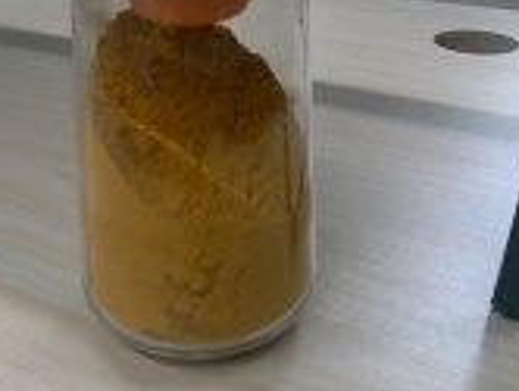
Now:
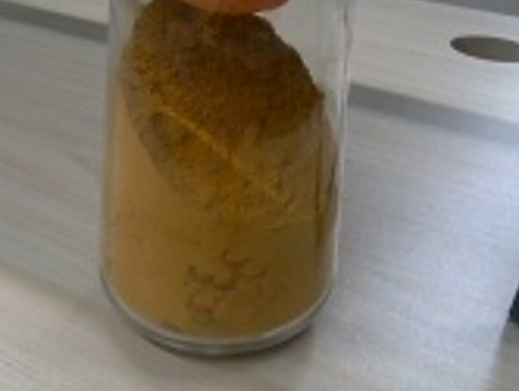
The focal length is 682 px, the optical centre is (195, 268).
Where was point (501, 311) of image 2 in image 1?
[484, 301]
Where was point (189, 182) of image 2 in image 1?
[159, 192]
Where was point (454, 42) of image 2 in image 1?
[438, 38]
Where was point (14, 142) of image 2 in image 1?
[1, 163]
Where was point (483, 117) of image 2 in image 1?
[467, 111]
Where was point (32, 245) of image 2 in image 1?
[20, 263]
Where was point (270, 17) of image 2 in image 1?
[231, 26]
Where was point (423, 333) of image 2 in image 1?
[406, 327]
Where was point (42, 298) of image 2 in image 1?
[30, 314]
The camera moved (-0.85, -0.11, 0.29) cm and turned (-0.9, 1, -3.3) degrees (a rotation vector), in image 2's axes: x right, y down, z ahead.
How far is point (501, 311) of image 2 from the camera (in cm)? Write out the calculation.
Same point in image 1: (484, 301)
Lens distortion: small
Corrected for the turn = (484, 301) rotated by (0.9, -1, 3.3) degrees = (468, 306)
Disparity in x = 468 − 501 = -33 px
Pixels from centre = 468 − 195 = 273 px
Depth = (focal length × move right − pixels from centre × move ahead) / disparity = (682 × (-0.85) − 273 × 0.29) / (-33) = (-579.7 − 79.17) / (-33) = -658.87 / (-33) = 20.0 cm
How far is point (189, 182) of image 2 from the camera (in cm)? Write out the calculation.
Same point in image 1: (159, 192)
Lens distortion: small
Corrected for the turn = (159, 192) rotated by (0.9, -1, 3.3) degrees = (152, 179)
Disparity in x = 152 − 189 = -37 px
Pixels from centre = 152 − 195 = -43 px
Depth = (focal length × move right − pixels from centre × move ahead) / disparity = (682 × (-0.85) − (-43) × 0.29) / (-37) = (-579.7 − (-12.47)) / (-37) = -567.23 / (-37) = 15.3 cm
